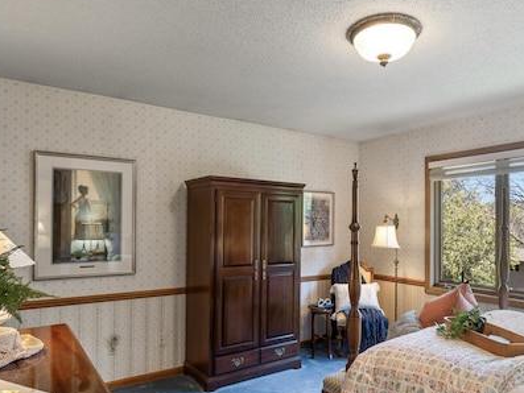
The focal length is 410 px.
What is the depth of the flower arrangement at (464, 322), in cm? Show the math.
Edge pixels: (436, 328), (486, 321)
Actual span ≈ 29.2 cm
Span in the image = sqrt((486 - 436)^2 + (328 - 321)^2) = 50 px
Depth = focal length * actual span / span in the image = 410 * 29.2 / 50 = 239.4 cm
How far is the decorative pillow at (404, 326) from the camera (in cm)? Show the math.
Edge pixels: (387, 337), (421, 326)
Actual span ≈ 34.0 cm
Span in the image = sqrt((421 - 387)^2 + (337 - 326)^2) = 36 px
Depth = focal length * actual span / span in the image = 410 * 34.0 / 36 = 387.2 cm
